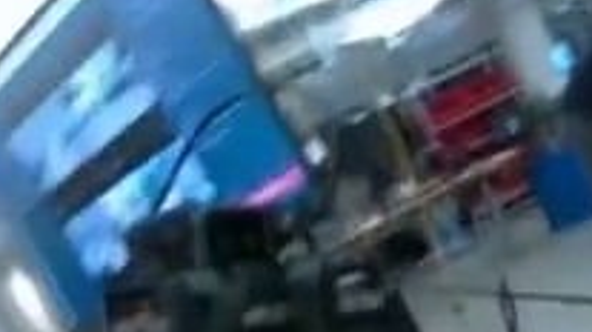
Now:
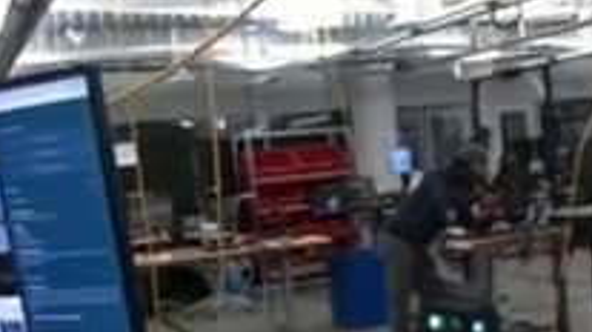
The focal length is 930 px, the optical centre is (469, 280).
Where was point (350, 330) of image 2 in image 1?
[566, 228]
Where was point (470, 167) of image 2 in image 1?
out of view
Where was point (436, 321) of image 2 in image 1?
out of view
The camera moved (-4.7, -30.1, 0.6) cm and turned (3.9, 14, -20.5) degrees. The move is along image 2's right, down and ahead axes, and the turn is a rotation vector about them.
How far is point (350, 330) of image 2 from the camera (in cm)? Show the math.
Match in image 1: (566, 228)
Lens distortion: small
With the camera's turn undone = (566, 228) rotated by (-3.9, -14, 20.5) degrees = (343, 287)
Shift in y = 287 - 330 = -43 px
Pixels from centre = 287 - 280 = 7 px
Depth = (focal length · move down - pixels from centre · move ahead) / shift = (930 · (-30.1) - 7 · 0.6) / (-43) = (-27993 - 4.2) / (-43) = -27997.2 / (-43) = 651.1 cm
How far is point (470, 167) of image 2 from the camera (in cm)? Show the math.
Match in image 1: out of view, so can't triangulate
Depth by eye ≈ 544.0 cm
